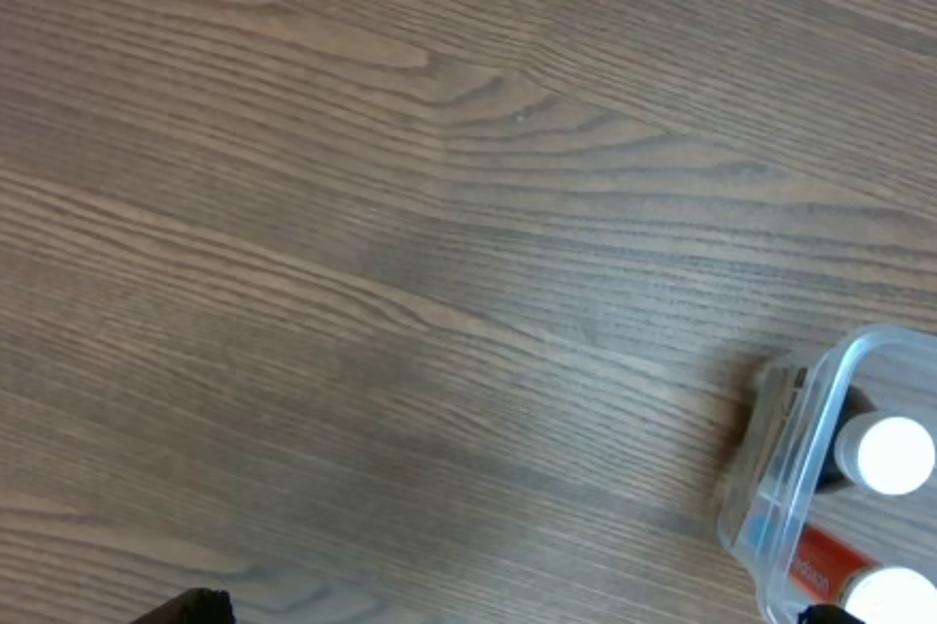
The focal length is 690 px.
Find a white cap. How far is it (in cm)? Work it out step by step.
Position in the image: (884, 446)
Opposite edges: (875, 491), (893, 417)
Size in pixels = sqrt((893 - 875)**2 + (491 - 417)**2) = 76 px
Real size ~ 2.9 cm
Depth = focal length * real size / size in pixels = 690 * 2.9 / 76 = 26.3 cm
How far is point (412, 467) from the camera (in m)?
0.37
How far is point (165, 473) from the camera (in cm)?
36.3
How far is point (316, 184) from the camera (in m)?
0.36
